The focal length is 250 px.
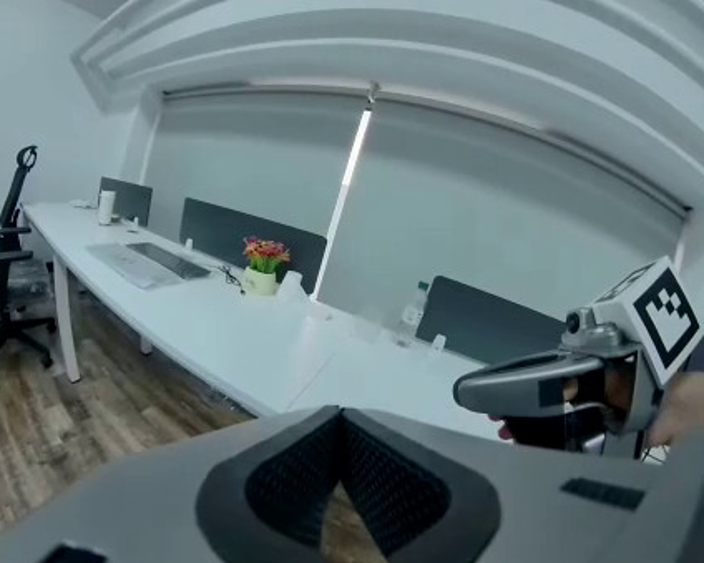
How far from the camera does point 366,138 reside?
1132 mm

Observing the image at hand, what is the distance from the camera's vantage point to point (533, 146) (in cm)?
93.0

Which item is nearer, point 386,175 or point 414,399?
point 414,399

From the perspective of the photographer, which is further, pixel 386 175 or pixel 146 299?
pixel 386 175

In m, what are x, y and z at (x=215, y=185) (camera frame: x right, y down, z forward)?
(-0.854, -0.612, 1.395)

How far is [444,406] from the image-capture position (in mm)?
526

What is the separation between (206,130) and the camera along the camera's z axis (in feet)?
4.55

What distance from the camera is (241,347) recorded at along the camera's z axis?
506 mm

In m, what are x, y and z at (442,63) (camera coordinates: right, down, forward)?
(0.378, -0.885, 0.810)

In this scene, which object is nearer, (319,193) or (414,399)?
(414,399)

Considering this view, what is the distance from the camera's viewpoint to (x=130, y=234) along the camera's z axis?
39.80 inches

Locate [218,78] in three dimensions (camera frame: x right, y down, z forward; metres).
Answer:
(-0.852, -1.333, 1.248)

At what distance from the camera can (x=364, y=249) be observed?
3.899 ft

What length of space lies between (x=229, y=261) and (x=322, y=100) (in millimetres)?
970

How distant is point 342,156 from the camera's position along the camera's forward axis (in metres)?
1.17

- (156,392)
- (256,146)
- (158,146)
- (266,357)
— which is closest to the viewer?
(266,357)

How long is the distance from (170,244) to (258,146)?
733 mm

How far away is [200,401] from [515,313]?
1504 millimetres

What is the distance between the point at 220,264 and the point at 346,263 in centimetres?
58.5

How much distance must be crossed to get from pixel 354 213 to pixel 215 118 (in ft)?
3.93

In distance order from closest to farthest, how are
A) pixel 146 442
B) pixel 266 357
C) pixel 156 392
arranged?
pixel 266 357 → pixel 146 442 → pixel 156 392

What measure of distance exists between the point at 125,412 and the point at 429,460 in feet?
4.75

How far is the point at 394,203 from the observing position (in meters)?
1.13
